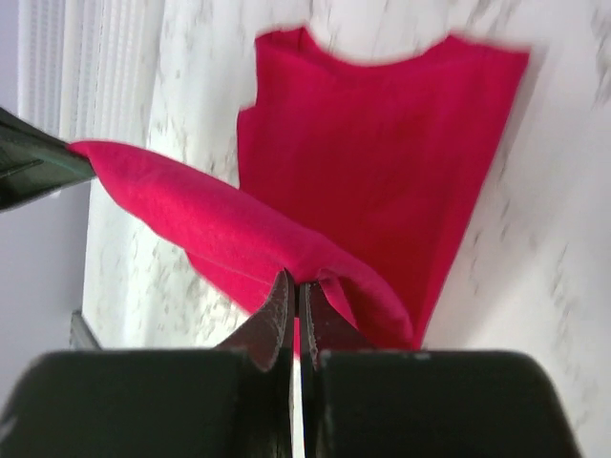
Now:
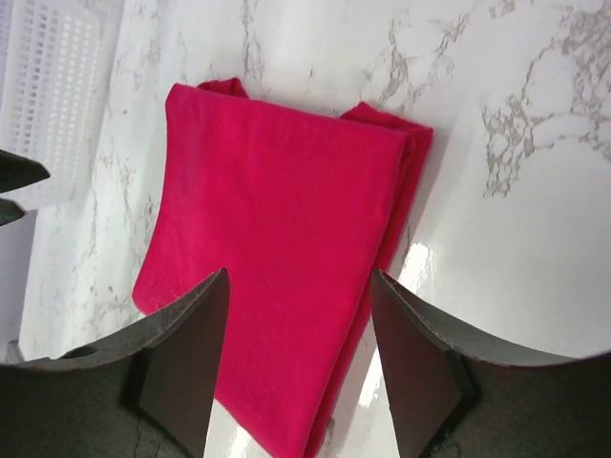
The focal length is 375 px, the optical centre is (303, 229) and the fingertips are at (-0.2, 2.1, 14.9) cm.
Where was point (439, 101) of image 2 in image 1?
[537, 14]
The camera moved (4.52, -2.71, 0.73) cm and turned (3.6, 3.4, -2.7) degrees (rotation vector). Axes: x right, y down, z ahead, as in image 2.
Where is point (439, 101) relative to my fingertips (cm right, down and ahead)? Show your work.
Match in image 1: (537, 14)
Lens distortion: small
Corrected for the turn = (537, 14) rotated by (-3.6, -3.4, 2.7) degrees = (509, 61)
Shift in x = 509 − 439 = 70 px
Pixels from centre = 509 − 303 = 206 px
Depth = (focal length × move right − pixels from centre × move ahead) / shift = (375 × 4.52 − 206 × 0.73) / 70 = (1695 − 150.38) / 70 = 1544.62 / 70 = 22.1 cm
Right of the camera ≈ 8.1 cm
Down from the camera ≈ -7.6 cm
From the fingertips = (right, down, depth) − fingertips = (8.1, -7.6, 22.1) − (-0.2, 2.1, 14.9) = (8.3, -9.7, 7.2) cm
Between the fingers? no
